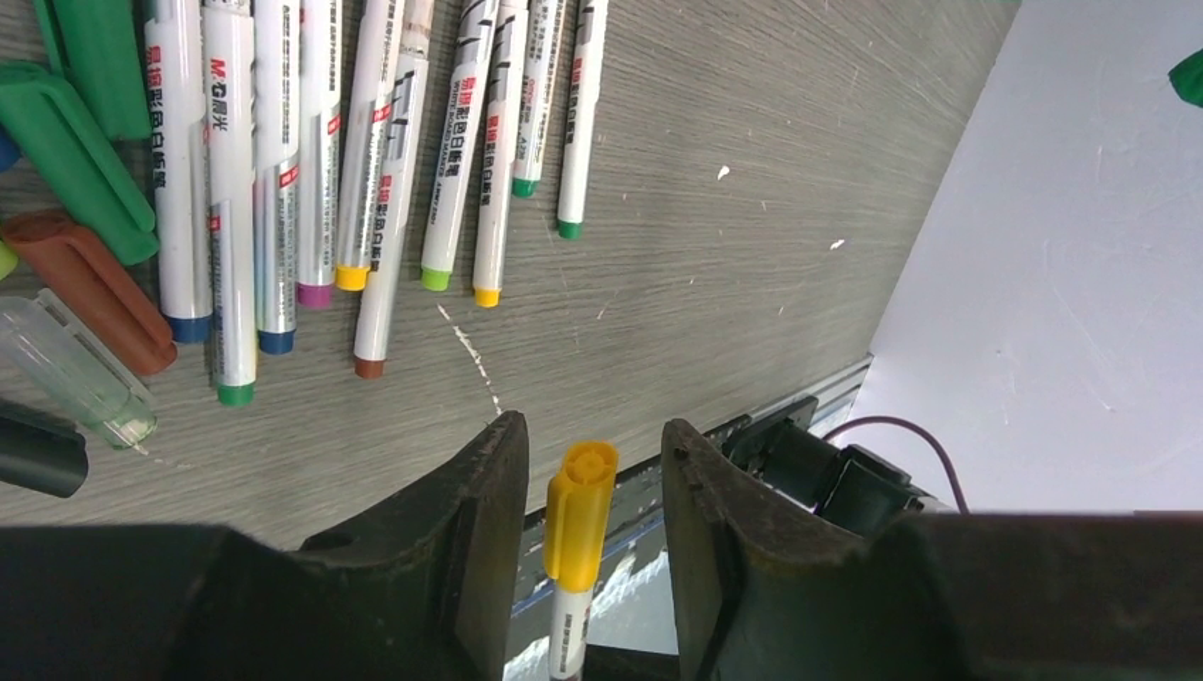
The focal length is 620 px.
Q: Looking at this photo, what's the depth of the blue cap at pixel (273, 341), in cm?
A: 16.9
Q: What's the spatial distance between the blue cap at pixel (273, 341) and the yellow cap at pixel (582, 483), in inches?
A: 4.0
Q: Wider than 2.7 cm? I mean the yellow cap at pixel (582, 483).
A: no
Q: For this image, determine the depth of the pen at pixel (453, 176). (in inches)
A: 7.5
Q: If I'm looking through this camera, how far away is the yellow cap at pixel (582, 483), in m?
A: 0.129
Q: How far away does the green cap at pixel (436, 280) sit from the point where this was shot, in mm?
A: 203
